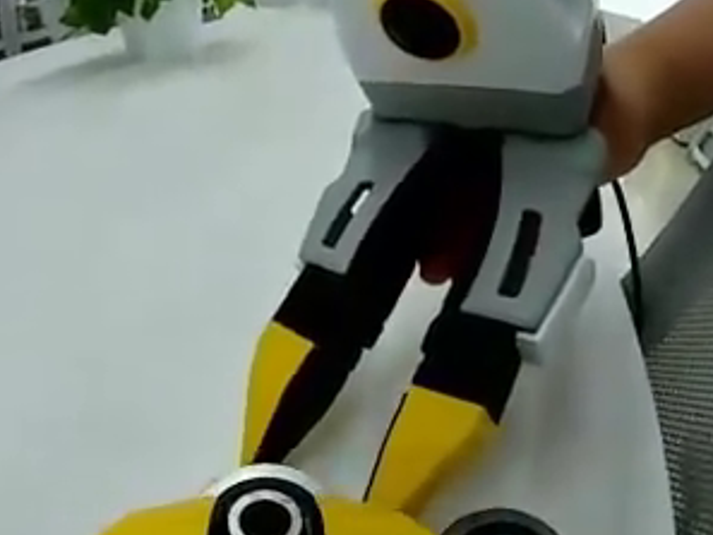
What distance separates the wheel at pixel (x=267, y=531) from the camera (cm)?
11.9 cm or so.

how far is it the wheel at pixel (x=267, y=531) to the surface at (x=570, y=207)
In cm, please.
It's about 12.0 cm.

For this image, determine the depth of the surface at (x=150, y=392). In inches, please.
Roughly 7.0 in from the viewpoint.

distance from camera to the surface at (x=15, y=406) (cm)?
16.0 cm.

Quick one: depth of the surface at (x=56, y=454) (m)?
0.146 m or so.

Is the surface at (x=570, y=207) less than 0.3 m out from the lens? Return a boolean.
true

